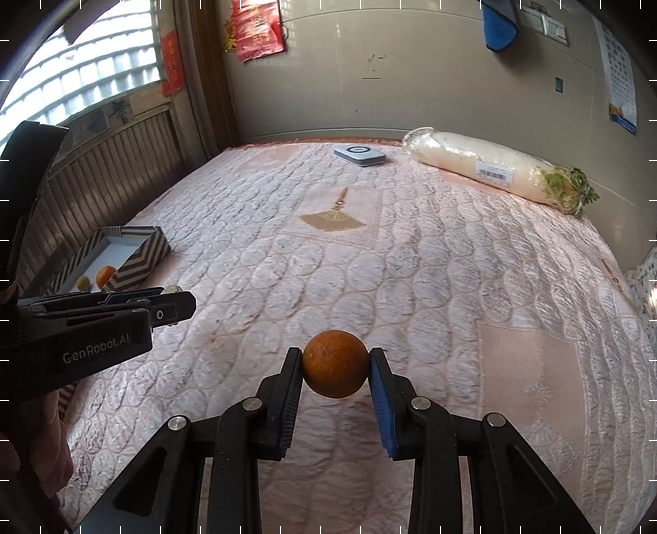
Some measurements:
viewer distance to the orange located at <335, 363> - 10.5 cm
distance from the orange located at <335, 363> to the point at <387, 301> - 9.6 cm
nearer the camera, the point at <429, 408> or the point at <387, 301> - the point at <429, 408>
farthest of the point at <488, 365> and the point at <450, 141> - the point at <450, 141>
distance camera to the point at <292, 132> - 68.9 cm
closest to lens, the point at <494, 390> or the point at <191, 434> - the point at <191, 434>
